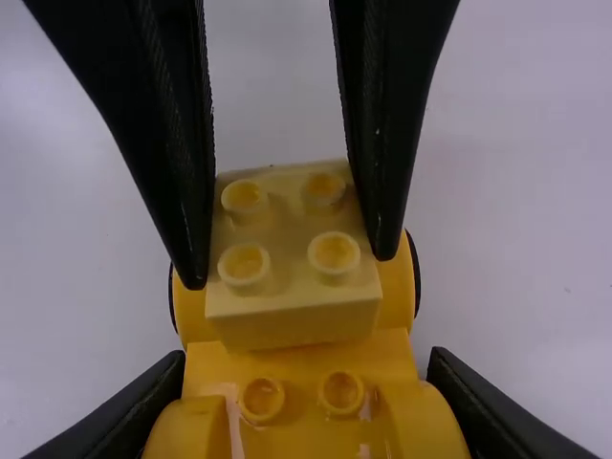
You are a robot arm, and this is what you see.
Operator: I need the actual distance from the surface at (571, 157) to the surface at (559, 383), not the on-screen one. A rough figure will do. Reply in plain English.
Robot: Measured point to point, the surface at (571, 157) and the surface at (559, 383) are 0.09 metres apart.
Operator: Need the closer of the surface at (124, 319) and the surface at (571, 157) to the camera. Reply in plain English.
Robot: The nearer to the camera, of the surface at (124, 319) and the surface at (571, 157), is the surface at (124, 319).
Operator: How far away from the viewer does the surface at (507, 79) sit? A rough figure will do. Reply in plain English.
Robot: The surface at (507, 79) sits 0.17 metres from the camera.
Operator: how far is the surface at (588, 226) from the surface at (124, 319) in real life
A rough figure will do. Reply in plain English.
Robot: Between the surface at (124, 319) and the surface at (588, 226), the distance is 0.15 metres.
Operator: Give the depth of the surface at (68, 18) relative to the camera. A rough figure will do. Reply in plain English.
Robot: Along the camera's viewing axis, the surface at (68, 18) is 0.05 metres out.
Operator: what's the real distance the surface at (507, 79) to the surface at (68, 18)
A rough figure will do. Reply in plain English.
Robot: The actual distance between the surface at (507, 79) and the surface at (68, 18) is close to 0.18 metres.
